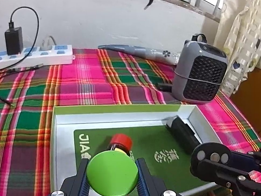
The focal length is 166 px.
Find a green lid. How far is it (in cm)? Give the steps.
Location: (112, 174)
Edges: (86, 174), (137, 174)
Size in pixels = 137 - 86 = 51 px
Actual size ≈ 3.3 cm
Distance = focal length · actual size / size in pixels = 166 · 3.3 / 51 = 10.7 cm
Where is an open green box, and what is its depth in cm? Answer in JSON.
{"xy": [120, 109], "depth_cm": 24.1}
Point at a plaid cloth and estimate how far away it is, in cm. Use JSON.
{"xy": [4, 139], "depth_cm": 20.2}
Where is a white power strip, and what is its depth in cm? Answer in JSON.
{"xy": [28, 60], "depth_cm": 34.0}
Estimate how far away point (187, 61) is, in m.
0.272
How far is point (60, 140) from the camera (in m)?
0.217
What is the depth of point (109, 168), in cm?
10.2
